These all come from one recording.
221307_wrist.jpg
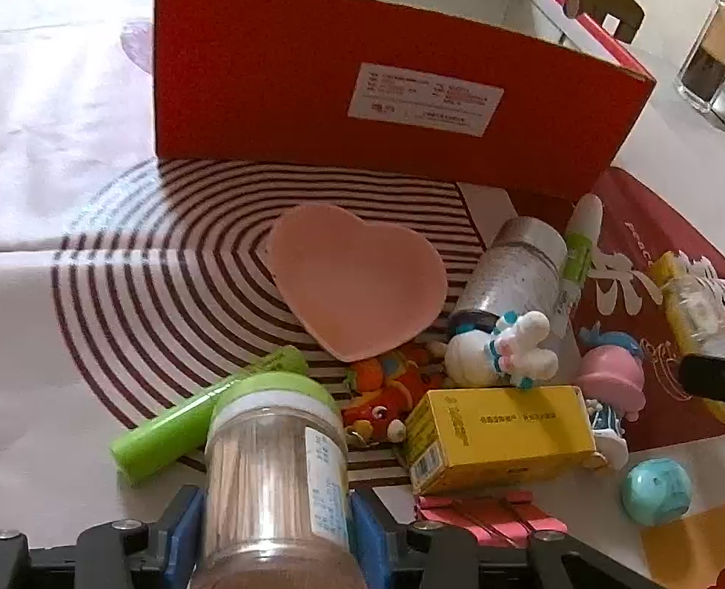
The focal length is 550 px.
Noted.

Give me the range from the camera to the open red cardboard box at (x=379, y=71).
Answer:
Around 0.265 m.
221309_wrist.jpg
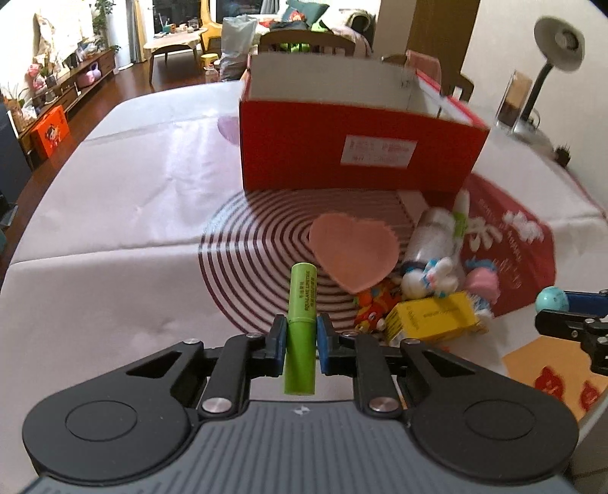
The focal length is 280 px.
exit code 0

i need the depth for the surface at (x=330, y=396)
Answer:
Around 0.180 m.
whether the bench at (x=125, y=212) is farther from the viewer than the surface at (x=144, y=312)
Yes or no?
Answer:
Yes.
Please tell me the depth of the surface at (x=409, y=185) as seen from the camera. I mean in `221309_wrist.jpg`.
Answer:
Around 0.321 m.
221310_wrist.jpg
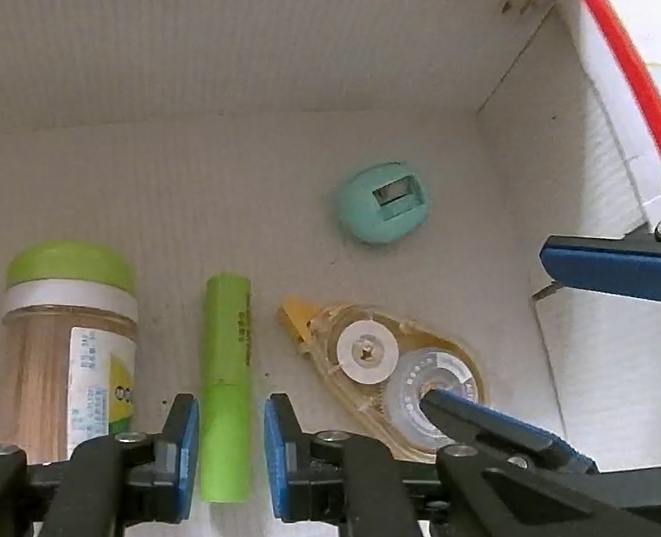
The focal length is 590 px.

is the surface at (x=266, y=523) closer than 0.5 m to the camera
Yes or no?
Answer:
Yes.
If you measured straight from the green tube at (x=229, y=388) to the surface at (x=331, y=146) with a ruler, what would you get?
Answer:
Around 0.116 m.
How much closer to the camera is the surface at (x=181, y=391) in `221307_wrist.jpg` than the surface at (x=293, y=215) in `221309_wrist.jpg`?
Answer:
0.078 m.
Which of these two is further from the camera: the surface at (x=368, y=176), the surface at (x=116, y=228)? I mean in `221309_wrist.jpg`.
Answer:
The surface at (x=368, y=176).
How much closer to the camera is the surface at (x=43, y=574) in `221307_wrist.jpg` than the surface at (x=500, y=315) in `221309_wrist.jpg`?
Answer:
0.150 m.
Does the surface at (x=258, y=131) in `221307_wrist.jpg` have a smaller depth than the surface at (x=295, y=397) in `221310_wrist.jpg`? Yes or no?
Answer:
No.
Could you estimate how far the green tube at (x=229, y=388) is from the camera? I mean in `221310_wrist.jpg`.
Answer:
Around 0.196 m.
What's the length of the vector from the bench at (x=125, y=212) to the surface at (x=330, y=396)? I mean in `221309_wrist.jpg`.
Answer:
Around 0.272 m.
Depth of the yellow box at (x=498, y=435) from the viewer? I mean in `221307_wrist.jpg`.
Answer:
Around 0.190 m.
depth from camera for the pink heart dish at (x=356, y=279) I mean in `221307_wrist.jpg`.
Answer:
Around 0.228 m.
